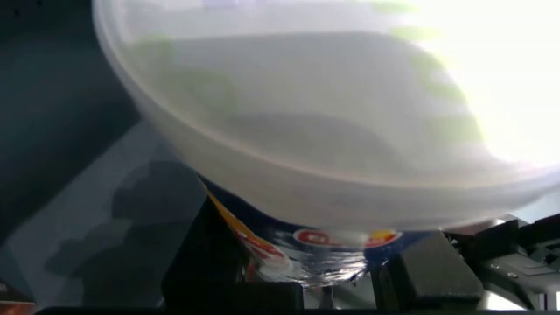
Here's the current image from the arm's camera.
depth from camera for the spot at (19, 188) Around 21.0 centimetres
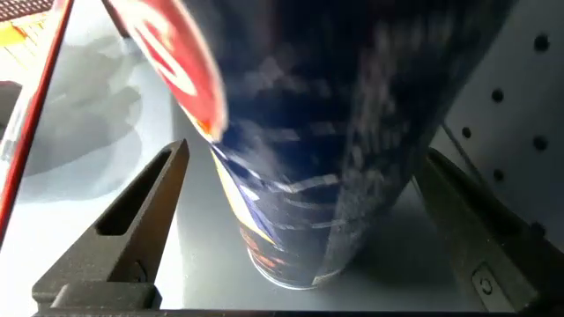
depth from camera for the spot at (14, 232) Around 20.6 centimetres
